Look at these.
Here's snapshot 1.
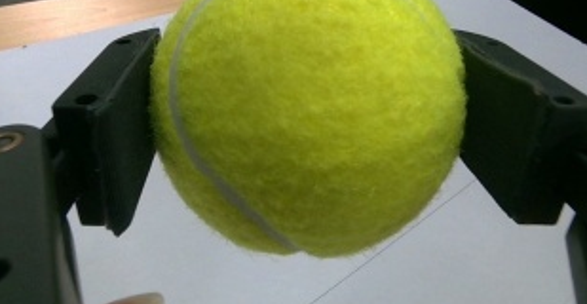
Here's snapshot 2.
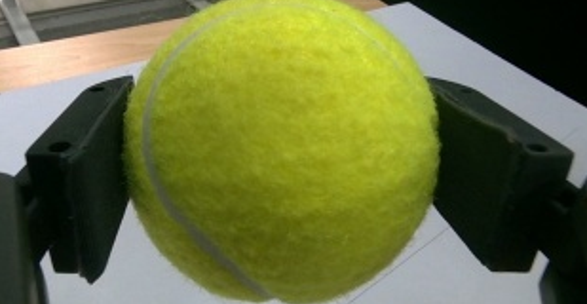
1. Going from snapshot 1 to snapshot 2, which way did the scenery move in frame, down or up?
down
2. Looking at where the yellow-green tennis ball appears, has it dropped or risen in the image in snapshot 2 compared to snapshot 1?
dropped
